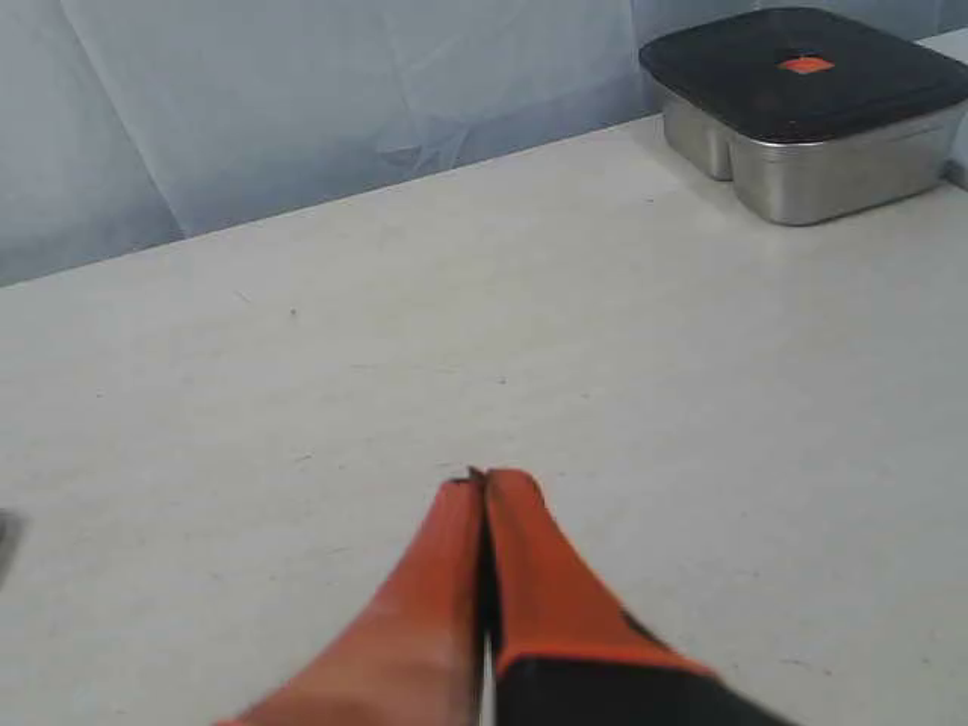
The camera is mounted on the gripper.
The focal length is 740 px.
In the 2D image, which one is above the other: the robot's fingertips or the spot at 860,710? the robot's fingertips
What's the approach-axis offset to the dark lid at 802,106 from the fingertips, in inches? 14.6 in
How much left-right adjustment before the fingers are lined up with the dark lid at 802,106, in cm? right by 19.7 cm
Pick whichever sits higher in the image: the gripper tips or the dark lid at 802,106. the dark lid at 802,106
